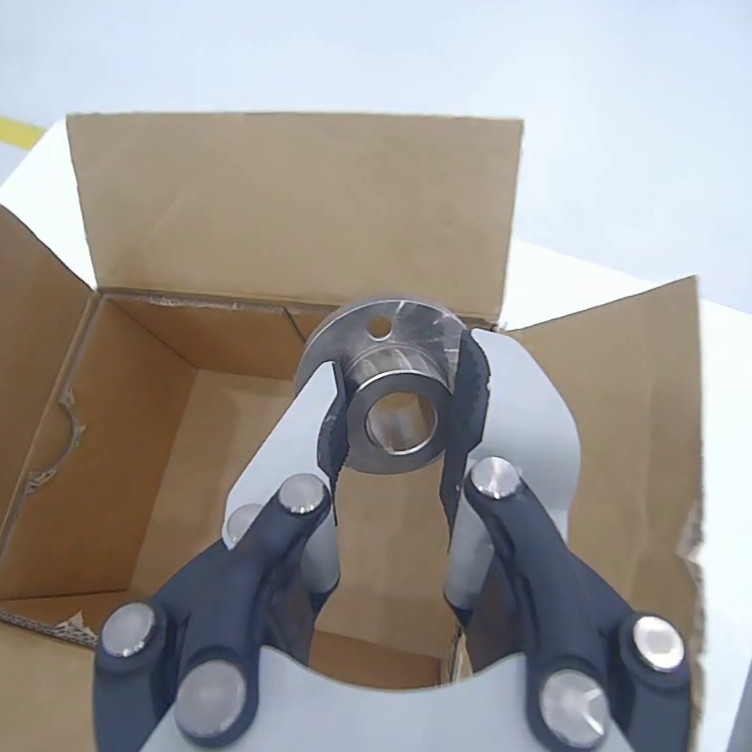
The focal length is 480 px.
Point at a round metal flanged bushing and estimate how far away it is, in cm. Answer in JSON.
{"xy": [396, 349], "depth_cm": 12.9}
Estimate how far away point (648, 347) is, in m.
0.230
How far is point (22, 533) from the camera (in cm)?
31.7
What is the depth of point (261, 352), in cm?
42.8
